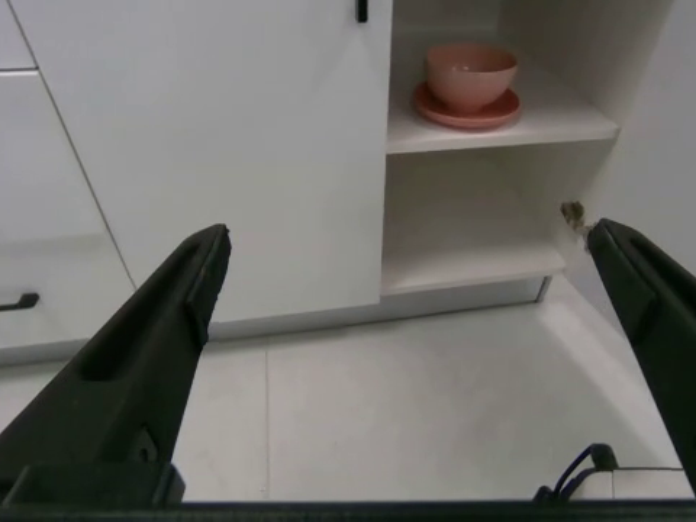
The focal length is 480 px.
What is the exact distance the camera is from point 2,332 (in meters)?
0.75

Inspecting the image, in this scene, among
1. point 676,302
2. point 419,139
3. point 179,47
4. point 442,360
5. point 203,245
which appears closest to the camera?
point 676,302

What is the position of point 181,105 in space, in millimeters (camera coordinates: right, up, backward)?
(-190, 179, -561)

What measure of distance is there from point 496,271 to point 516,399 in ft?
0.72

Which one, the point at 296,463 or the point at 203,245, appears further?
the point at 296,463

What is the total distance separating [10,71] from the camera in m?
0.53

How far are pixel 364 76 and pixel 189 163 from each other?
241 millimetres

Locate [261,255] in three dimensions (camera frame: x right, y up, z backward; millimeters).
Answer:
(-125, 7, -707)

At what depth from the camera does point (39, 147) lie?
0.57m

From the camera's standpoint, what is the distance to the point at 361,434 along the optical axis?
2.420 ft

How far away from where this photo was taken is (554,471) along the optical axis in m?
0.69

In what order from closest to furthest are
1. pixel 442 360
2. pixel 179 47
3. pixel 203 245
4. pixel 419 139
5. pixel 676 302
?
pixel 676 302 < pixel 203 245 < pixel 179 47 < pixel 419 139 < pixel 442 360

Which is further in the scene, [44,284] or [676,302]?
[44,284]

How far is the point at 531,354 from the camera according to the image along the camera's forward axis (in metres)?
0.84

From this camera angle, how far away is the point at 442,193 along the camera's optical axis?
3.203 feet

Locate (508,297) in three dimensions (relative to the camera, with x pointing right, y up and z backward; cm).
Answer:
(31.8, -7.4, -92.0)

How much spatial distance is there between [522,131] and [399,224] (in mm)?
310

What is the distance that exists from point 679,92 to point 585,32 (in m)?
0.22

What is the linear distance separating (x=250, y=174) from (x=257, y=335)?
356 millimetres

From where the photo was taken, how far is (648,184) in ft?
2.11

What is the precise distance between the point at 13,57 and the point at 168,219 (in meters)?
0.23

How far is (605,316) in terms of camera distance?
88.8 cm
